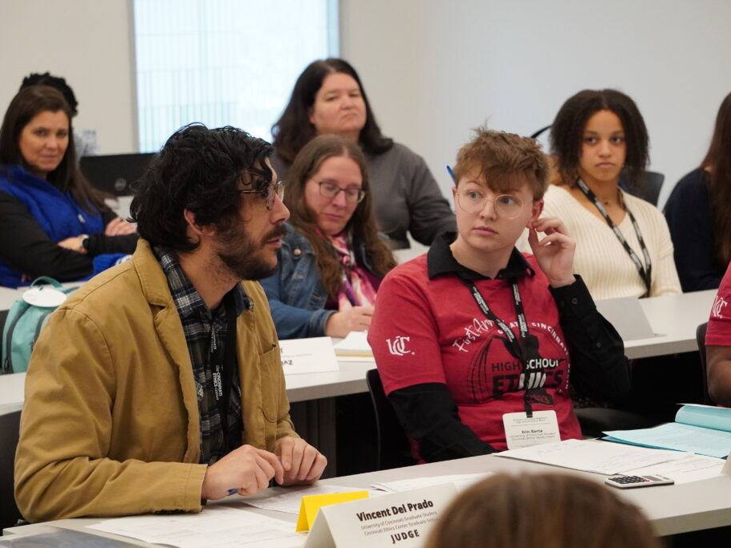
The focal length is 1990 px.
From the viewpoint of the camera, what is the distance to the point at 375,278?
685 cm

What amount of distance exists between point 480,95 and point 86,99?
138 inches

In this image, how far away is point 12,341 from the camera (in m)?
5.76

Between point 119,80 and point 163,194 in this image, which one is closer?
point 163,194

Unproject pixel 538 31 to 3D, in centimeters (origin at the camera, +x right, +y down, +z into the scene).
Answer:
(133, -187, 1537)

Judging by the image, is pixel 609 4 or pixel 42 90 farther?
pixel 609 4

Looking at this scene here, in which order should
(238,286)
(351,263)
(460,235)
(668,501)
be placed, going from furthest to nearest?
(351,263) > (460,235) > (238,286) > (668,501)

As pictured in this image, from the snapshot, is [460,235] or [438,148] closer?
[460,235]

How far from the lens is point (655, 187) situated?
10.2 metres

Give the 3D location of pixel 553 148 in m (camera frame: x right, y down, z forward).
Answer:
(0.72, -0.48, 7.61)

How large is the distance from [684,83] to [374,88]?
517 centimetres

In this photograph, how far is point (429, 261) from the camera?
4695 mm

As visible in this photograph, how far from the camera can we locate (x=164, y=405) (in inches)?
137

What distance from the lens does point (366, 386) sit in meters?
5.39

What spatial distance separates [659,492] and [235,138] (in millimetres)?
1016

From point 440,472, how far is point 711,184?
4.49 meters

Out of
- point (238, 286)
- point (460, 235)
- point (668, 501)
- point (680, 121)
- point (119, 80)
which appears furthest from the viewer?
point (119, 80)

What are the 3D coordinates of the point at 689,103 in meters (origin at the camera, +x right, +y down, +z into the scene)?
(2.10, -1.10, 12.89)

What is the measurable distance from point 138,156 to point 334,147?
3.97m

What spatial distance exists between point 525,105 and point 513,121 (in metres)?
0.39

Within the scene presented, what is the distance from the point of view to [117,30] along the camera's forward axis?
50.6 ft

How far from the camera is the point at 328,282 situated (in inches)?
257

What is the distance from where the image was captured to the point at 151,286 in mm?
3512
